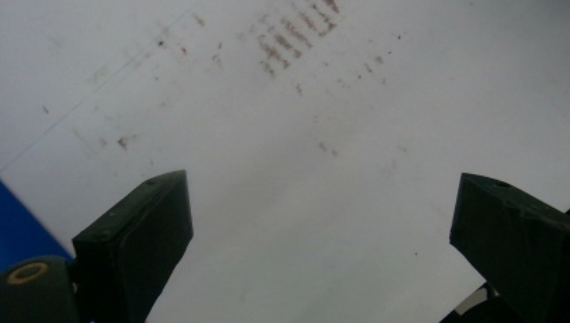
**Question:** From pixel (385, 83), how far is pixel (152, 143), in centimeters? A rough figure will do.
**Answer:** Best guess: 18 cm.

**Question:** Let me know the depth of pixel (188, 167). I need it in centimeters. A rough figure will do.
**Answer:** Estimated at 22 cm.

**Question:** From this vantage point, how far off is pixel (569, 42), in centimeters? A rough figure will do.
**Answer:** It's 23 cm away.

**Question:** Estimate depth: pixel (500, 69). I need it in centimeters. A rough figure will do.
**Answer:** About 23 cm from the camera.

